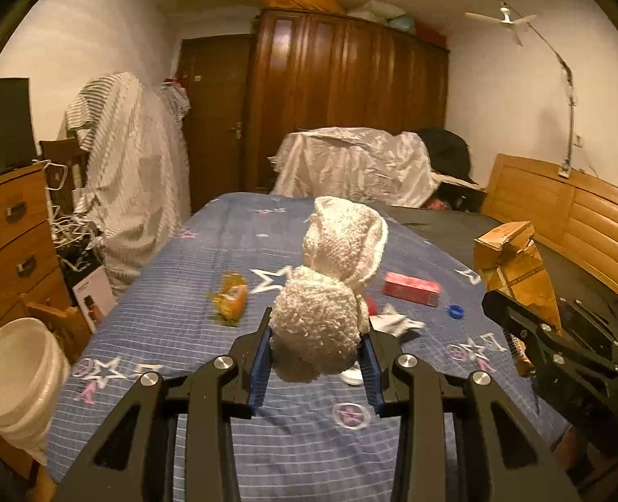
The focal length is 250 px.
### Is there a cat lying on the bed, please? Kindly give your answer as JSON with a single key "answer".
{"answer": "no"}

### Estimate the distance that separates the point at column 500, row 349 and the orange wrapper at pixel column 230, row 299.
494 mm

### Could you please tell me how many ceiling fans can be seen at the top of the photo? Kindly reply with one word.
One

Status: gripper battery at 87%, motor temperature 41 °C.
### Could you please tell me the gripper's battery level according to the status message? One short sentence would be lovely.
The gripper's battery is at 87%.

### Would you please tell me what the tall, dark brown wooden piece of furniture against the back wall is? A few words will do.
A wooden wardrobe

